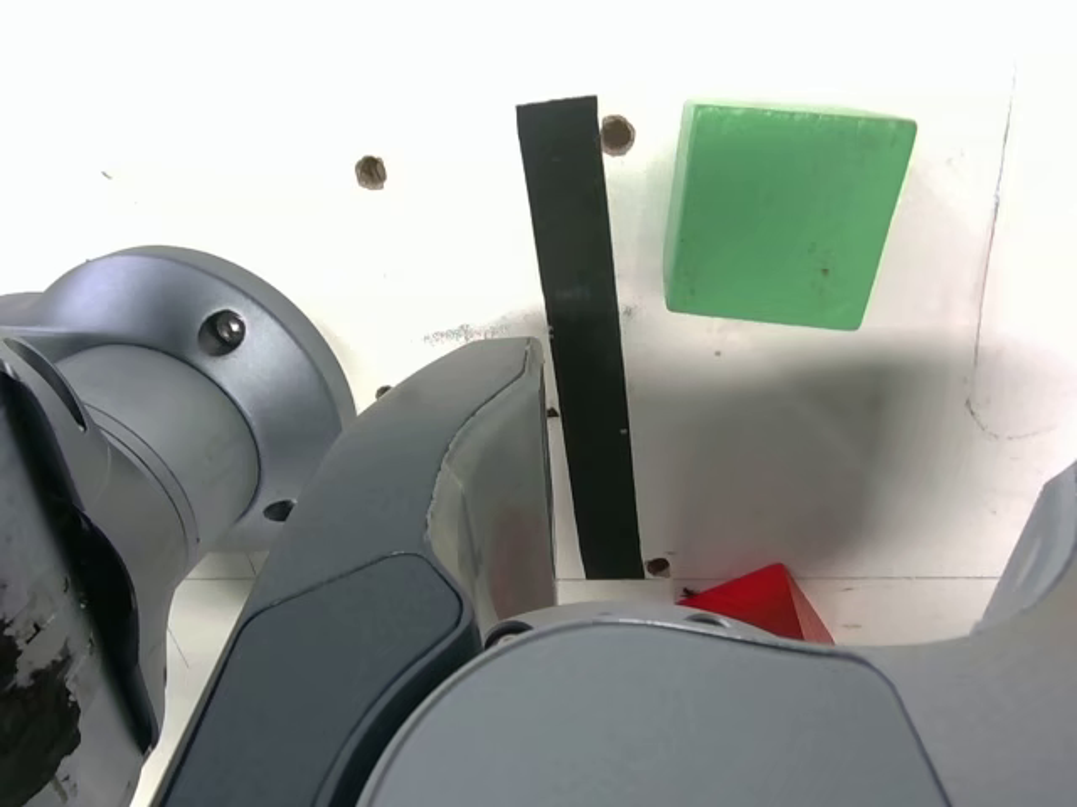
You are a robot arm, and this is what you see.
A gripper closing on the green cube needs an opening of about 4 cm.
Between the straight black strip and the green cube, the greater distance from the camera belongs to the straight black strip.
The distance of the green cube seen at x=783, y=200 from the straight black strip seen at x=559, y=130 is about 6 cm.
